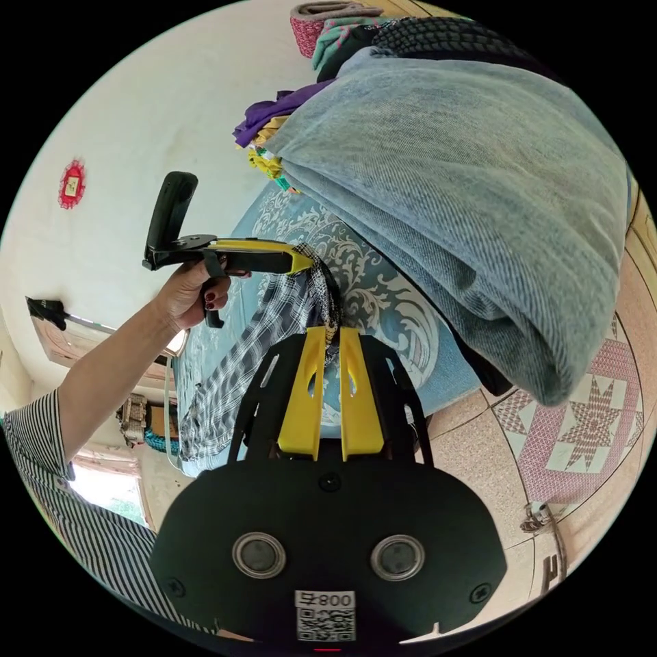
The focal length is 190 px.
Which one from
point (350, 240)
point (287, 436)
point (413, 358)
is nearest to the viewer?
point (287, 436)

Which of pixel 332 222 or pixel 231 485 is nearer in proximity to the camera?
pixel 231 485

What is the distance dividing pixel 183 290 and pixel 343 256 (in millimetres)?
182

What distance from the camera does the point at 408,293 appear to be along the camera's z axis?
14.9 centimetres

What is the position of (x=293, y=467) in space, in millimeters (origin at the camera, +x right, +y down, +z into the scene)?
(-11, 39, 48)

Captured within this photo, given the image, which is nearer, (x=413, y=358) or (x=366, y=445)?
(x=366, y=445)

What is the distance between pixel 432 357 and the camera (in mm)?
130

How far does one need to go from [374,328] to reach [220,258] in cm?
16.0

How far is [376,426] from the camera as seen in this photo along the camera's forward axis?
2.62 inches

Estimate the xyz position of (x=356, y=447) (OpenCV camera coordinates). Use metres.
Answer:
(0.009, 0.039, 0.060)

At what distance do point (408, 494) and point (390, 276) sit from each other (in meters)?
0.160

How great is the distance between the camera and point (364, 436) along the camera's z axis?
6.3cm

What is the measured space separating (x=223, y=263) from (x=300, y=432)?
6.76 inches

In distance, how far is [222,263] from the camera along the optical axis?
16.2 centimetres

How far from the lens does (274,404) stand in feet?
0.238

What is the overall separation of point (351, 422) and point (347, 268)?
0.169 metres

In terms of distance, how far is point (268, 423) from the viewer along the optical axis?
0.065 m

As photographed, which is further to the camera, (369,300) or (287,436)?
(369,300)

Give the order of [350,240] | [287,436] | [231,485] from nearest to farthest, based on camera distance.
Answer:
[231,485], [287,436], [350,240]

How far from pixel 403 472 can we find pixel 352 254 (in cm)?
20.0

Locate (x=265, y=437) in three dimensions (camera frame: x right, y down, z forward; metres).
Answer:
(-0.023, 0.036, 0.061)

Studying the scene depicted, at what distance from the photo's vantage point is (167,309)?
17.4 centimetres

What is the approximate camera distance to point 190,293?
0.173m
